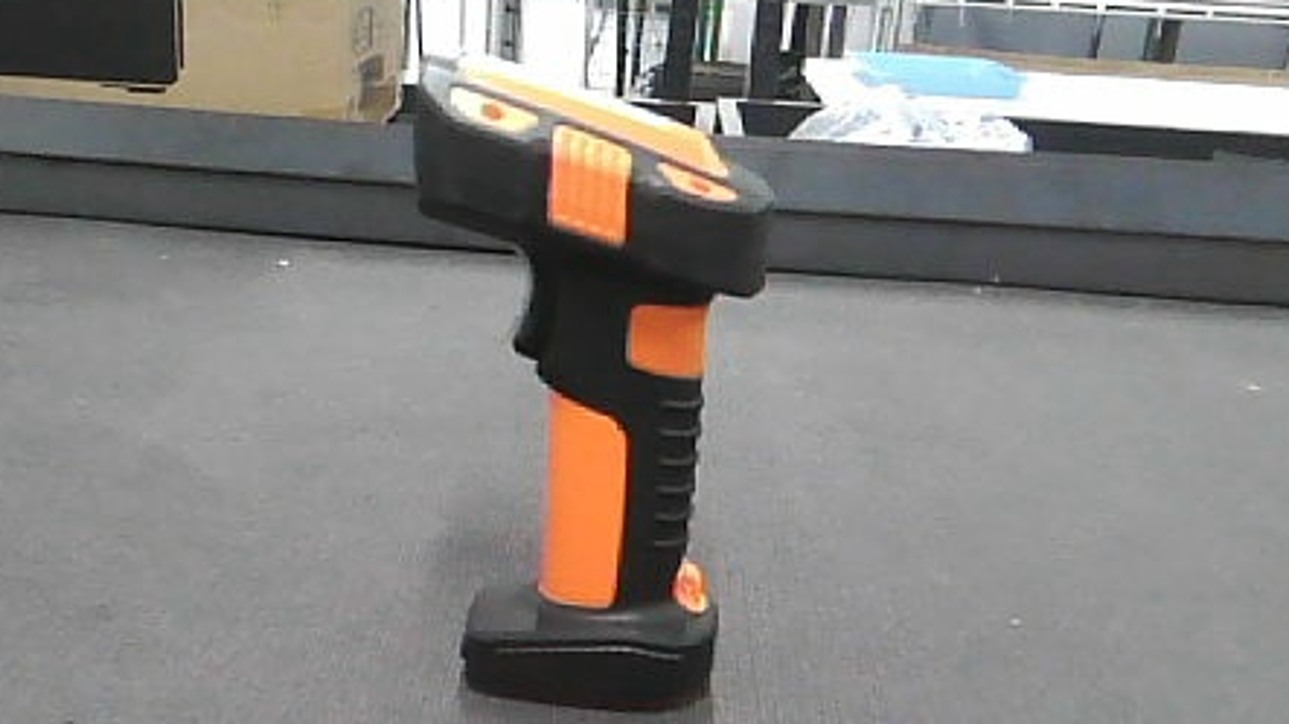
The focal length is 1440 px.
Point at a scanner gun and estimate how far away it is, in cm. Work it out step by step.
Location: (600, 373)
Opposite edges: (589, 94), (589, 705)
Size in the image = 705 − 94 = 611 px
Actual size ≈ 18.0 cm
Depth = focal length × actual size ÷ size in the image = 1440 × 18.0 ÷ 611 = 42.4 cm
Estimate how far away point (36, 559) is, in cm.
51.6
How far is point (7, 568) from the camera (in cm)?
51.0
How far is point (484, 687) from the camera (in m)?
0.442
